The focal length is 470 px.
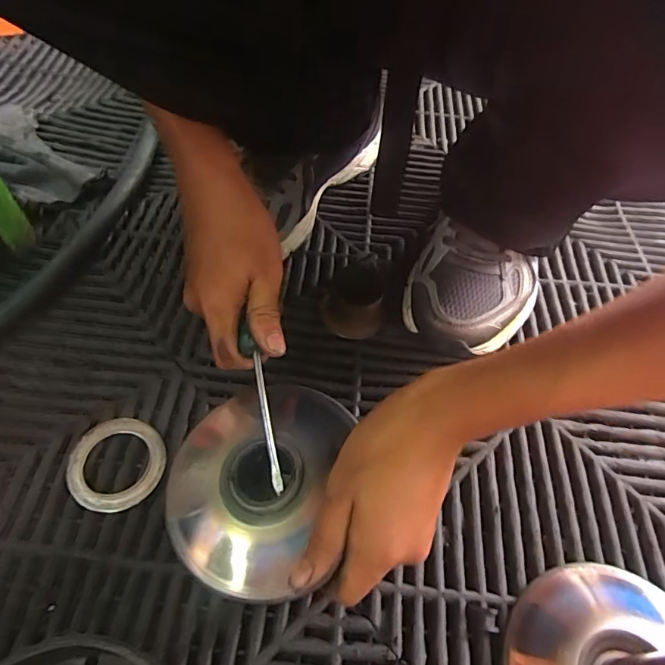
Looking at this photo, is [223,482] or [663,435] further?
[663,435]

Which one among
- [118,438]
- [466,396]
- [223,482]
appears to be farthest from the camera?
[118,438]

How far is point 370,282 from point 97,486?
28.2cm

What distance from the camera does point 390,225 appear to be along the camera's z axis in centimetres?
49.9

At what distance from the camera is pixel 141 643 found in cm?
27.9

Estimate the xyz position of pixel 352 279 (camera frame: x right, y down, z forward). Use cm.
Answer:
(1.9, -5.0, 44.7)

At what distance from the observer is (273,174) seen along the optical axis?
40.8 centimetres

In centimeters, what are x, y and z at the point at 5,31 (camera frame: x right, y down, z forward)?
(-43.0, -39.6, 62.2)

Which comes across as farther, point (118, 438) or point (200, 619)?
point (118, 438)

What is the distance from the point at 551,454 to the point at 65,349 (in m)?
0.40

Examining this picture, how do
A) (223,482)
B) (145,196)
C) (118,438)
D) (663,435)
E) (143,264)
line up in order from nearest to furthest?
1. (223,482)
2. (118,438)
3. (663,435)
4. (143,264)
5. (145,196)

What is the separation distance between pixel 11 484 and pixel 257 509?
17.9cm

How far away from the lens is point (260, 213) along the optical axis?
31.6cm

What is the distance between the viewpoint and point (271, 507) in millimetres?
281

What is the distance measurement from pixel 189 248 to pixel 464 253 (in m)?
0.22

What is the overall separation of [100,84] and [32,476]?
51.4 centimetres

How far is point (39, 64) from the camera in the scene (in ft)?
2.04

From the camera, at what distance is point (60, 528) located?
315 millimetres

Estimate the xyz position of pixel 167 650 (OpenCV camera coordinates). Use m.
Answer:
(-0.096, 0.185, 0.276)

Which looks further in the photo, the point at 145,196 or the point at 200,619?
the point at 145,196

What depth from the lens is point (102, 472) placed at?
332mm

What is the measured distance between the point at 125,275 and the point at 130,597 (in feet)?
0.88

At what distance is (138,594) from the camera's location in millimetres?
294
